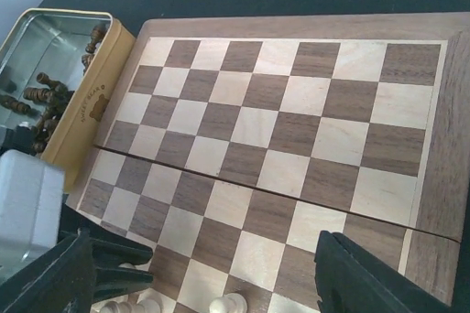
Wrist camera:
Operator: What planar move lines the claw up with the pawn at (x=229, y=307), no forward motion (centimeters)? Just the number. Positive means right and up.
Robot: [1.6, -11.2]
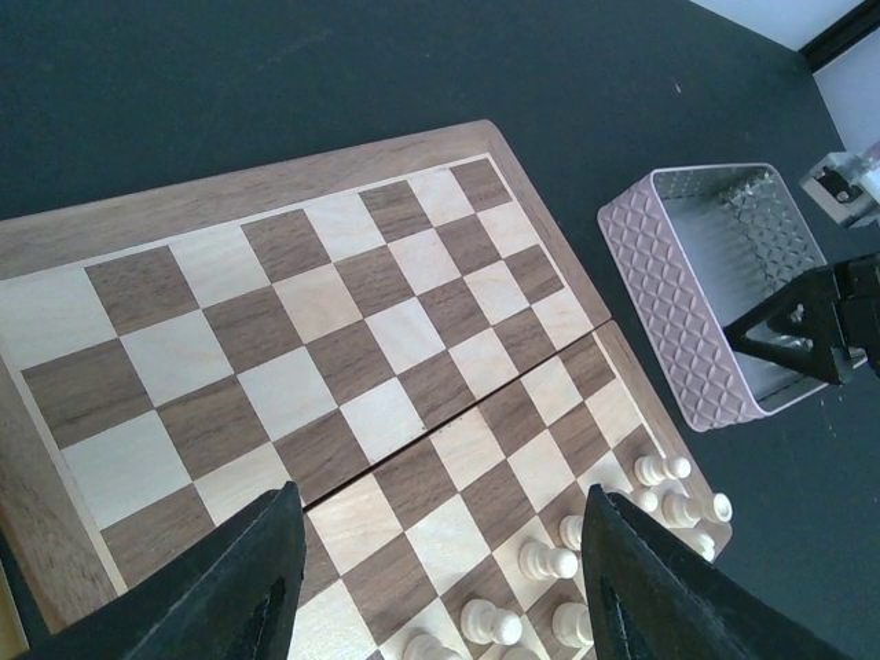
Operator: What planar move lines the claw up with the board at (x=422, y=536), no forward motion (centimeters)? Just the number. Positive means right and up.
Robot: [-1.0, -10.1]
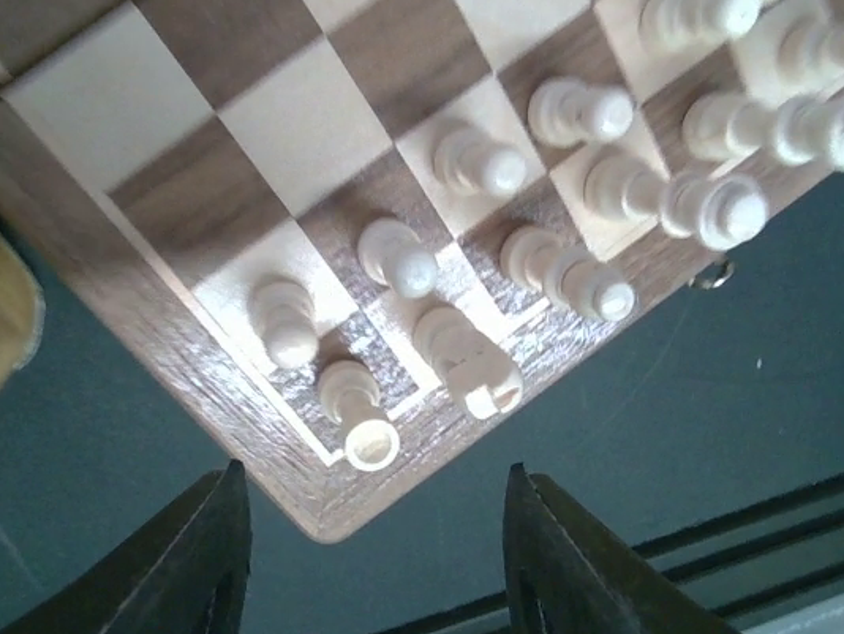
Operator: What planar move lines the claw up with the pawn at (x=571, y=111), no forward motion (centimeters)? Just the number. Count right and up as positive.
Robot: [4.4, 4.6]
